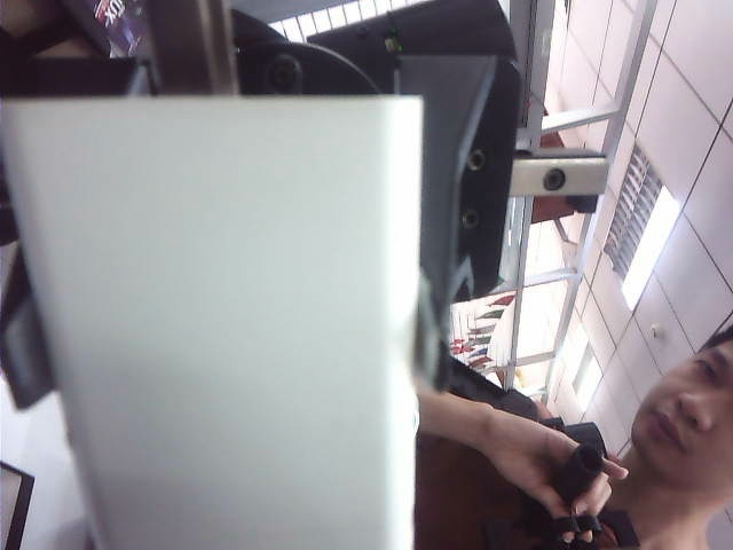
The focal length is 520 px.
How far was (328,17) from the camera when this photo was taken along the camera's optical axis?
1.688m

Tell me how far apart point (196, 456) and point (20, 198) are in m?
0.046

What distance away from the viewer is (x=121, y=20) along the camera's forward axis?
1.311 m

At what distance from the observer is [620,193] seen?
107.85 inches

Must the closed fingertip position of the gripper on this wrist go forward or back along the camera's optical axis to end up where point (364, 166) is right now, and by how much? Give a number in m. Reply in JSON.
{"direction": "back", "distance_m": 0.021}

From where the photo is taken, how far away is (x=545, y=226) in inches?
117.18

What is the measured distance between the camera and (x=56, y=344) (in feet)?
0.256

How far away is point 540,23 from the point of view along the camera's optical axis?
1798 millimetres

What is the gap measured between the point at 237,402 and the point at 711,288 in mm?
2516

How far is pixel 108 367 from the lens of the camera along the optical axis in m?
0.079

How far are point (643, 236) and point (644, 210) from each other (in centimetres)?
14.1

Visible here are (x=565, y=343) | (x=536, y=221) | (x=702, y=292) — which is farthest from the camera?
(x=565, y=343)

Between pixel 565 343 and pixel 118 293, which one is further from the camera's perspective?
pixel 565 343

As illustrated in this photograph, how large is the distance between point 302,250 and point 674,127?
2.541 m

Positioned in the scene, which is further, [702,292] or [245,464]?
[702,292]

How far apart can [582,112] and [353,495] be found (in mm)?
2412

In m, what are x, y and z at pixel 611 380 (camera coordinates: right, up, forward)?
(1.505, -0.674, 3.357)

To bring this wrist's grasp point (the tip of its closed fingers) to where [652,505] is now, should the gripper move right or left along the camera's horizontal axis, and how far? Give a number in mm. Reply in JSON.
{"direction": "right", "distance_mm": 318}

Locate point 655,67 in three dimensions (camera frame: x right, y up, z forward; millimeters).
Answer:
(1187, 889, 2225)

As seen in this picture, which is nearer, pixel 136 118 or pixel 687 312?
pixel 136 118

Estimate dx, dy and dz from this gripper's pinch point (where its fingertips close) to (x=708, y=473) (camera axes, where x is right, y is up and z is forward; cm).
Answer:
(36.8, -17.6, 46.9)

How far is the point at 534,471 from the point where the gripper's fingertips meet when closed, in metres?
0.506

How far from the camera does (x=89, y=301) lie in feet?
0.250

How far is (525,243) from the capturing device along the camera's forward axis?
2.664m

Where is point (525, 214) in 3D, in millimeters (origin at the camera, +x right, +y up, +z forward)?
(714, 294, 2503)

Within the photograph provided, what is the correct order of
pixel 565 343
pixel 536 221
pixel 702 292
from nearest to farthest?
pixel 702 292 < pixel 536 221 < pixel 565 343
